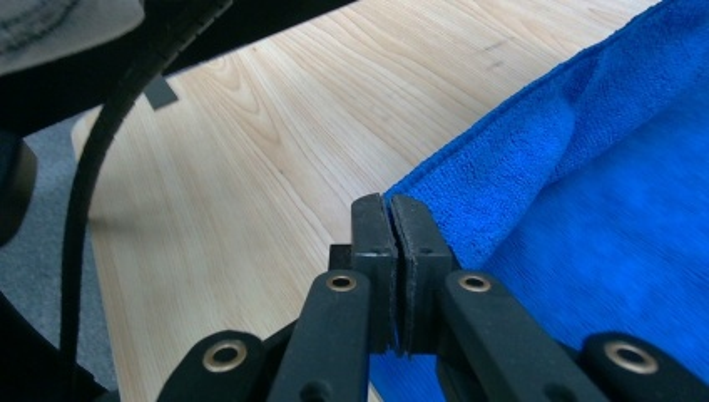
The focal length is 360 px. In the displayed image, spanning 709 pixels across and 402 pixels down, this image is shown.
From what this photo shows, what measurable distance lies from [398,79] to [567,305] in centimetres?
19.3

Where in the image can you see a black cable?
[82, 208]

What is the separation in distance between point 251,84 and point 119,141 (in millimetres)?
108

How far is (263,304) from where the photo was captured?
17.9cm

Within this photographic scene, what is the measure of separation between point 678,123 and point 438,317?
0.784 ft

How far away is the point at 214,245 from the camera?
20.4 centimetres

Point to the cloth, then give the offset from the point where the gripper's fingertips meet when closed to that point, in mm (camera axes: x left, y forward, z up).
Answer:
[602,183], offset (-129, 87, 16)

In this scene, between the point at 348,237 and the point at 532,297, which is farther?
the point at 348,237

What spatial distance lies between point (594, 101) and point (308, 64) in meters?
0.211

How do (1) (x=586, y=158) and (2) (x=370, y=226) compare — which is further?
(1) (x=586, y=158)

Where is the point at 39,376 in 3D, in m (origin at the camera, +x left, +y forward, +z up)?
(0.236, 0.271, -0.131)

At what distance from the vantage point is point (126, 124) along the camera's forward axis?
28.2cm

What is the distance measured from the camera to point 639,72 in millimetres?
203

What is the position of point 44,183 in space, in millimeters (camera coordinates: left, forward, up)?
(1001, 1166, 55)

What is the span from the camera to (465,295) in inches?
2.60

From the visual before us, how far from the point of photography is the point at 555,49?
281 millimetres

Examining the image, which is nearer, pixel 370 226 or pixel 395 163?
pixel 370 226

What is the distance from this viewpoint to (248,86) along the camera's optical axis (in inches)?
11.63

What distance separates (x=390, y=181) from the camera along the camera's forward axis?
21.8cm
